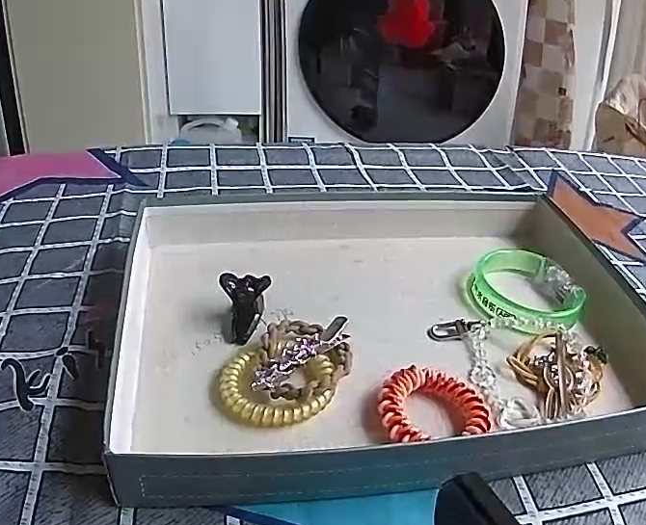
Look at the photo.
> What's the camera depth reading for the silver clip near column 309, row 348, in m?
approx. 0.285m
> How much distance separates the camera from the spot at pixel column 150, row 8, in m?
approx. 1.075m
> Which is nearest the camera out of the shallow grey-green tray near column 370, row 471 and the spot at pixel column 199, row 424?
the shallow grey-green tray near column 370, row 471
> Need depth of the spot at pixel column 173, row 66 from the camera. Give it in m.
approx. 1.327m
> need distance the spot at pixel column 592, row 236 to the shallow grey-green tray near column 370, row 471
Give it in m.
approx. 0.325m
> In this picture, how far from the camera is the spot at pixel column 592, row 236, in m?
approx. 0.454m
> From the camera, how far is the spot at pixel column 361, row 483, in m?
approx. 0.226m
